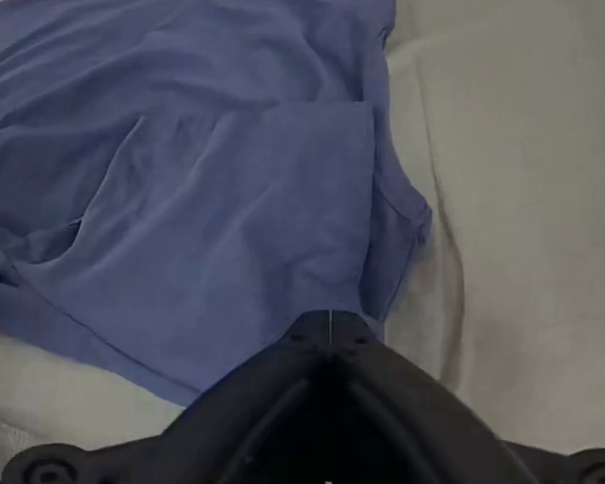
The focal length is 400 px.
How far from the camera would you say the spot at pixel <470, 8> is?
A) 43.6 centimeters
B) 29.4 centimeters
B)
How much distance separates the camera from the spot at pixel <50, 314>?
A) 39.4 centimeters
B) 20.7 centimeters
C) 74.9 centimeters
B)
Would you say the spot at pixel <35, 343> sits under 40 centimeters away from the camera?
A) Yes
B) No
A)
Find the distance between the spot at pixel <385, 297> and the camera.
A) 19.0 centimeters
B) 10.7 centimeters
A)
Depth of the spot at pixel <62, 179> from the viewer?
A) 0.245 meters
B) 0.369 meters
A)
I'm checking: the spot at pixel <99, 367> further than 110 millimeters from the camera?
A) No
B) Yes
B)
